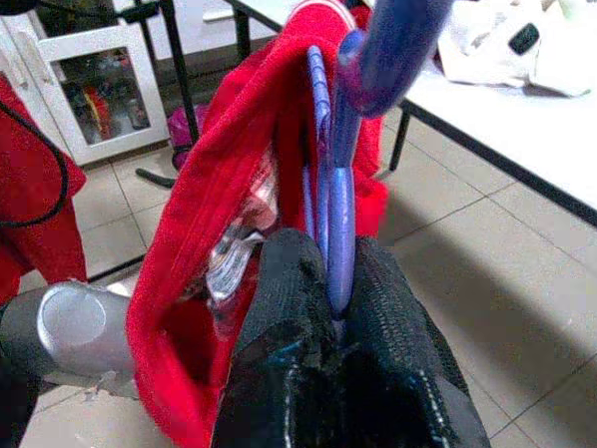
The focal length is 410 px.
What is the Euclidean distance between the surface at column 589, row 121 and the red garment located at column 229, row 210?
Roughly 44.4 centimetres.
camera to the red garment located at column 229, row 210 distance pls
Roughly 16.2 centimetres.
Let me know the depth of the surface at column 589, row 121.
Roughly 42.9 centimetres.
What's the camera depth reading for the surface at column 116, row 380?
Roughly 38.9 centimetres.
